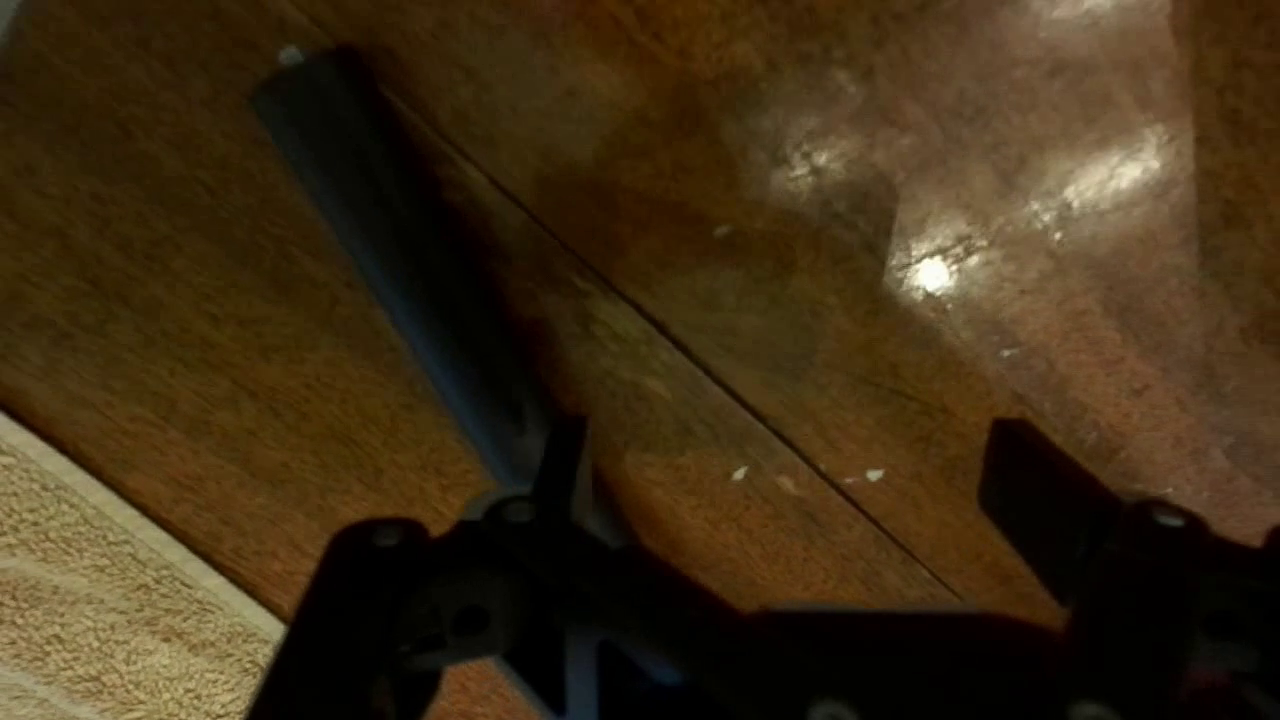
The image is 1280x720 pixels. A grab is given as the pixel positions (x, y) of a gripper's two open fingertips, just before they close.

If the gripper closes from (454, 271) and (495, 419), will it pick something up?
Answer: No

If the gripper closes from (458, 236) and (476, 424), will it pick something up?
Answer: No

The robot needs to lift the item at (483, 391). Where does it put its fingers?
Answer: [[350, 303], [507, 231]]

